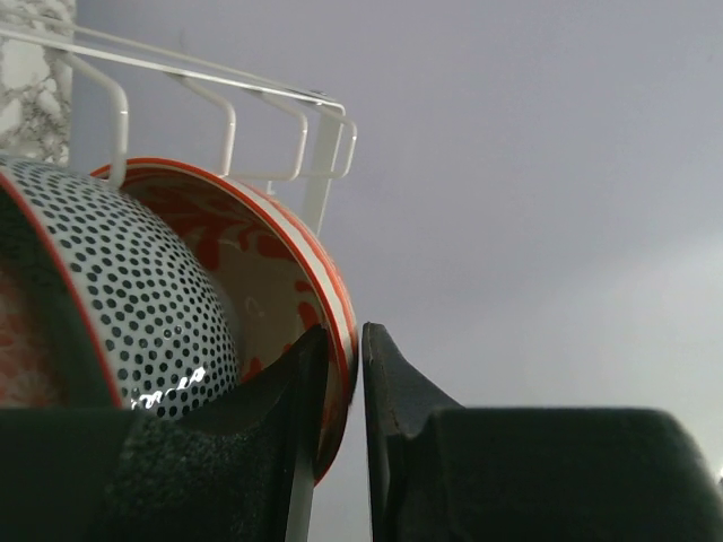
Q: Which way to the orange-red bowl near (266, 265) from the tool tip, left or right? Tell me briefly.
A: The orange-red bowl near (266, 265)? left.
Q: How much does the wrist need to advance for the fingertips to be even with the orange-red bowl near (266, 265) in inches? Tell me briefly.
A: Close to 1.1 inches.
